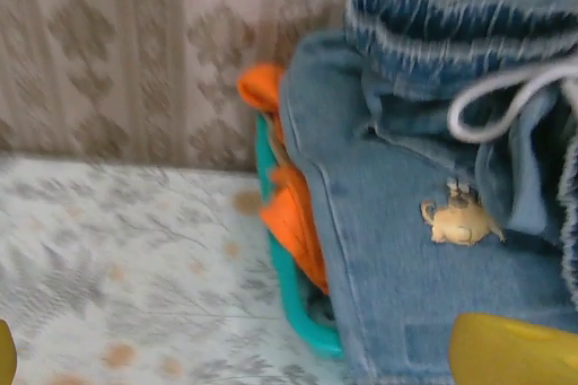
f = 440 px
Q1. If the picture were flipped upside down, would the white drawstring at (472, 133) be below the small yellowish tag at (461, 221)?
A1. Yes.

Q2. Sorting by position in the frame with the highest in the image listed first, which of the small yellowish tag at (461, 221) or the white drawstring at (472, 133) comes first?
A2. The white drawstring.

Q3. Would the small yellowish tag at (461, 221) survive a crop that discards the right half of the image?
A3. No.

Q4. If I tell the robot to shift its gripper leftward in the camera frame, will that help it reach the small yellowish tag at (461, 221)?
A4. No.

